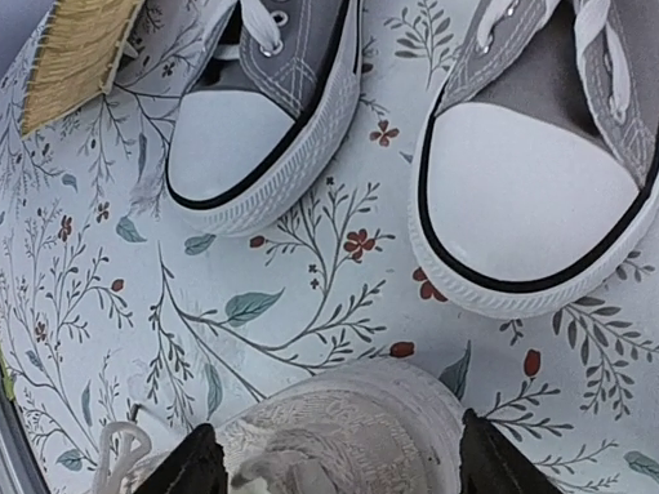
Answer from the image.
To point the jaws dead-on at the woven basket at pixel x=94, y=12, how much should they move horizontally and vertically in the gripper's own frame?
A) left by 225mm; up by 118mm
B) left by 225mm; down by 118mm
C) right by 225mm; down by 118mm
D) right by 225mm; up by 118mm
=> A
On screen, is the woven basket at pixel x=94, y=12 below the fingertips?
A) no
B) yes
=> A
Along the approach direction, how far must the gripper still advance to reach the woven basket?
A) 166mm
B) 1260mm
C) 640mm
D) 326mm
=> D
